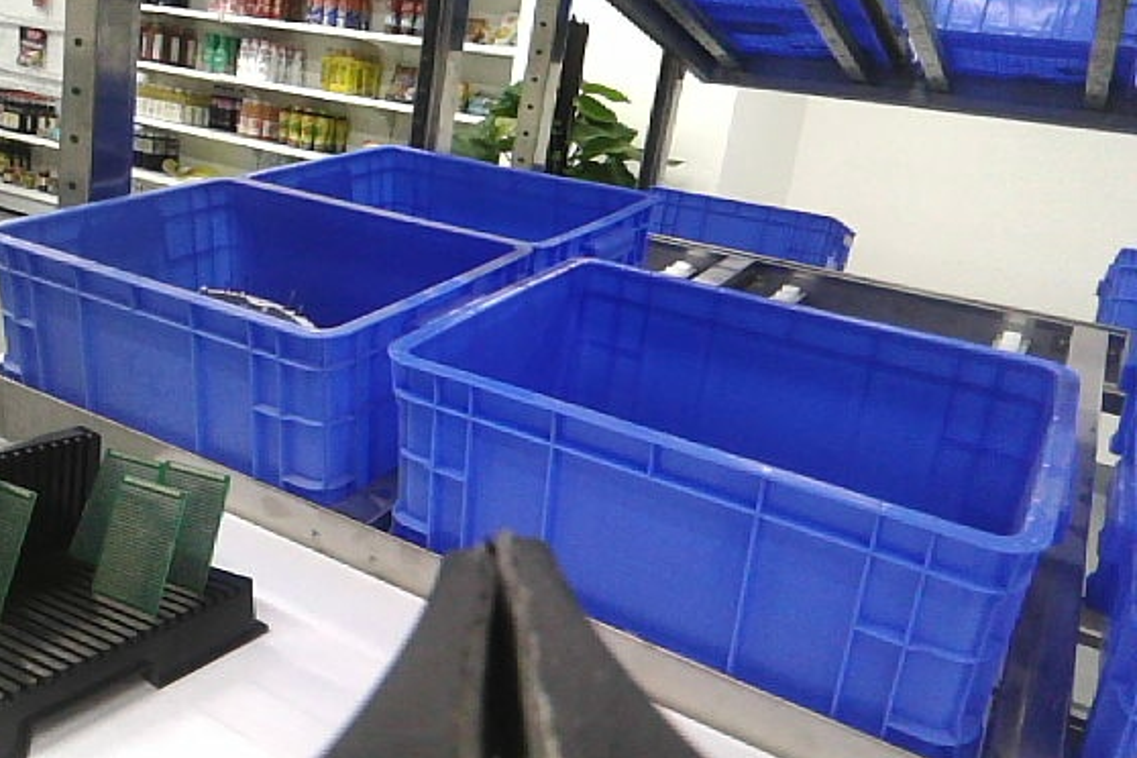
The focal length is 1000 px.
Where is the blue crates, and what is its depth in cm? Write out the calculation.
Pixel: (730, 471)
Edge pixels: (396, 342), (1033, 576)
Apparent size = sqrt((1033 - 396)^2 + (576 - 342)^2) = 679 px
True size ≈ 42.2 cm
Depth = focal length * true size / apparent size = 1000 * 42.2 / 679 = 62.2 cm
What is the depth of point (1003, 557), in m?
0.526
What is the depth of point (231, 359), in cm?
79.7
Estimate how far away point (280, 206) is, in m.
1.154
